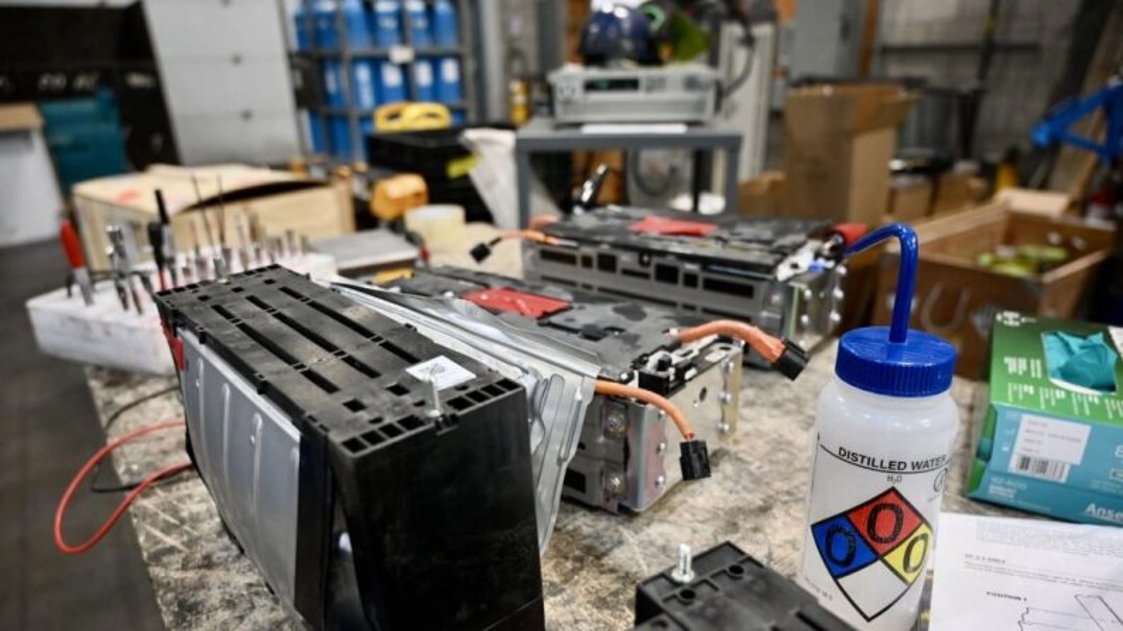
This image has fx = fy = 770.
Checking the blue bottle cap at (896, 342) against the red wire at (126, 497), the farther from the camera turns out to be the red wire.
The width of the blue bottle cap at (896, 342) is 6.8 centimetres.
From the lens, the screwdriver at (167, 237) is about 93.8 centimetres away.
